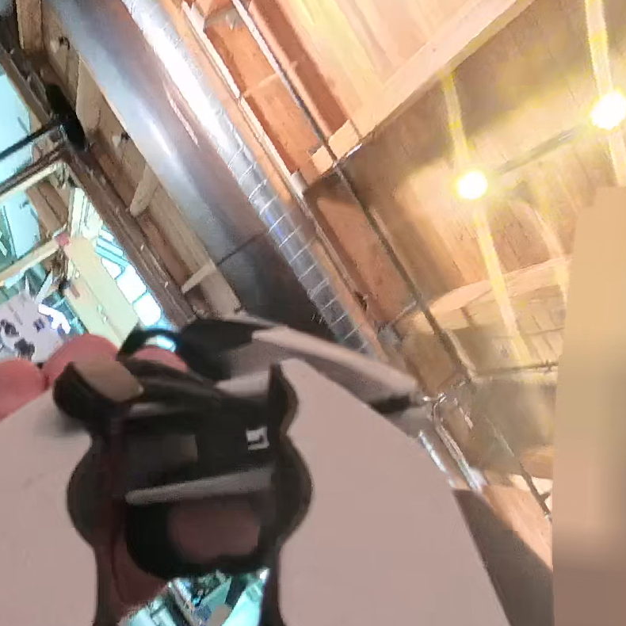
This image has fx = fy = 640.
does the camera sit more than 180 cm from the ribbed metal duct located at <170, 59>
yes

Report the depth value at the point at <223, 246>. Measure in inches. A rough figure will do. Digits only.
186

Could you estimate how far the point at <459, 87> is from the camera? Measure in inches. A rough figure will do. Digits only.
149

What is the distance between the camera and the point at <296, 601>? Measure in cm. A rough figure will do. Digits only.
7

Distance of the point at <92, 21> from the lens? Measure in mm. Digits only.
4581

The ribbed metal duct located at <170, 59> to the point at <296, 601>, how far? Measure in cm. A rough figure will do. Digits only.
451

